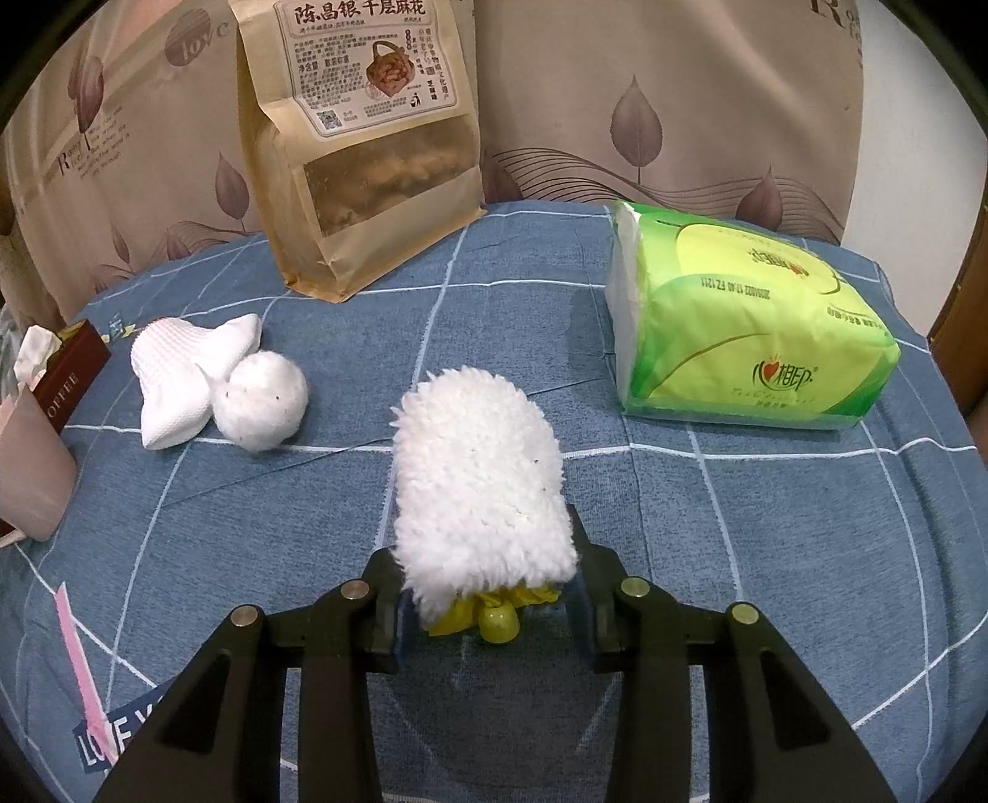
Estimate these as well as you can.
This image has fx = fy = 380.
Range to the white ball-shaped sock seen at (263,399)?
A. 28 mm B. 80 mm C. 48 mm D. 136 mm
D
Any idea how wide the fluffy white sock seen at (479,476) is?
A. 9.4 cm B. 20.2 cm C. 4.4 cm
C
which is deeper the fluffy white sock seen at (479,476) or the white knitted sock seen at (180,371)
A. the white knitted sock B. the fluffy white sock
A
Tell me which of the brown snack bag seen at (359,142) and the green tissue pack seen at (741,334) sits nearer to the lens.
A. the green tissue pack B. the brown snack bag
A
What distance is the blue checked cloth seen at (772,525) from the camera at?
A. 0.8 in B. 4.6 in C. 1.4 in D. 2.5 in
B
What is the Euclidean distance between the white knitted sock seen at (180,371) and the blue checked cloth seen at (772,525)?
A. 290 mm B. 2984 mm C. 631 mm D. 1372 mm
A
